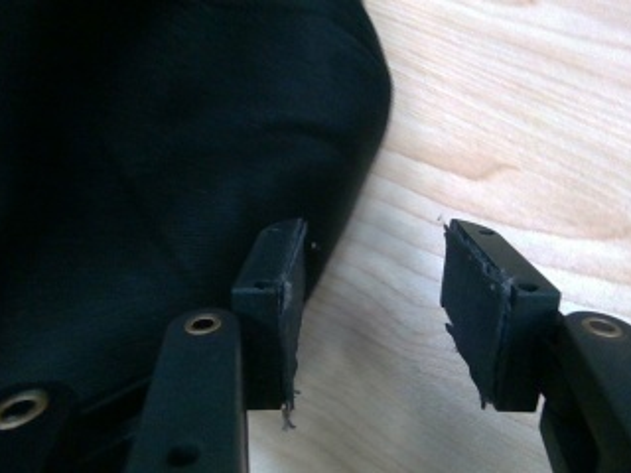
which one closer to camera, the spot at pixel column 440, row 24 or the spot at pixel column 107, row 148? spot at pixel column 107, row 148
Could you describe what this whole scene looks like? Two dark gripper fingers with worn, frayed pads reach in from the bottom of the view, over a pale surface with a wood grain pattern. A large, dark, smooth-looking item that resembles fabric fills the left side. Nothing appears to be held between the fingers.
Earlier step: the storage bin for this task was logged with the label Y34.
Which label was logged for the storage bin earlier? The storage bin was logged with the label Y34.
Between the spot at pixel column 440, row 24 and the black fabric at column 111, row 198, what's the distance, in inches? Number only. 6.8
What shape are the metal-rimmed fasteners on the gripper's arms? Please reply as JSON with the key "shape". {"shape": "round"}
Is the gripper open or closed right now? It is open.
